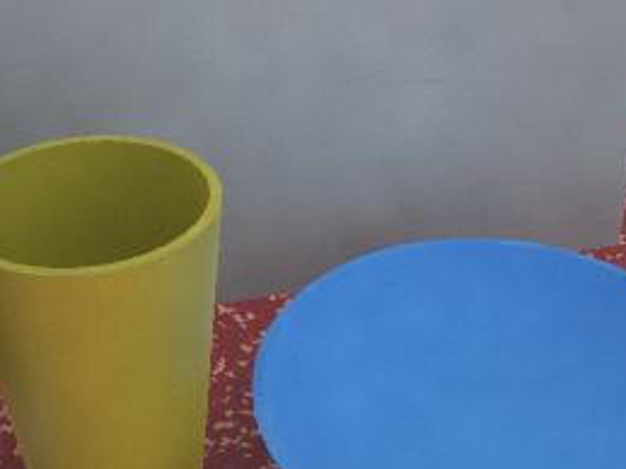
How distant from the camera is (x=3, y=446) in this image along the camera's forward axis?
1.118 ft

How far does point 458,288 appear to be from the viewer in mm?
373

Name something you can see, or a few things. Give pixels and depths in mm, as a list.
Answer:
- bowl (508,419): 343 mm
- cup (97,332): 251 mm

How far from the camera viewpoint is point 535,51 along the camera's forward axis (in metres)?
0.38

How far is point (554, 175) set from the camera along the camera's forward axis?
0.41 meters

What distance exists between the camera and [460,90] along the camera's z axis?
0.38 metres

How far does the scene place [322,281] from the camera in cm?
35.2
